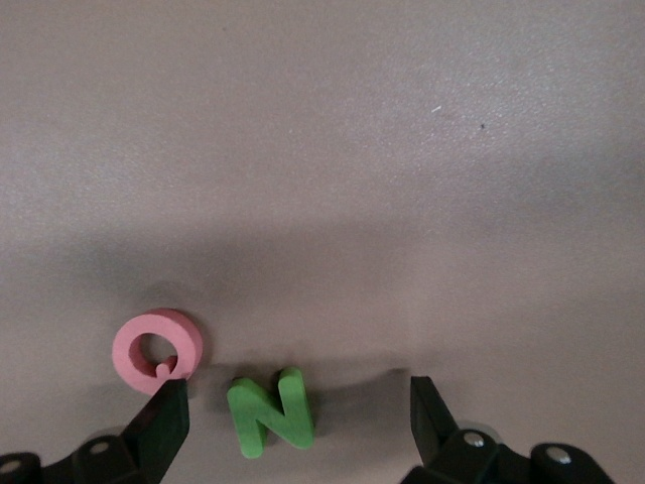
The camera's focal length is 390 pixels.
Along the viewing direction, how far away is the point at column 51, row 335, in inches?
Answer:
6.2
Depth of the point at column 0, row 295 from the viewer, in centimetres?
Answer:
15.4
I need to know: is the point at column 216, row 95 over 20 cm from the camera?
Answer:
no
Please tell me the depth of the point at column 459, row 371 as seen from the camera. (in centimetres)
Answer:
15.5
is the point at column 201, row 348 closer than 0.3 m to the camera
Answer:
yes
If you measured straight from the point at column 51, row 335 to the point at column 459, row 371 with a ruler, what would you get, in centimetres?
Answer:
16.5
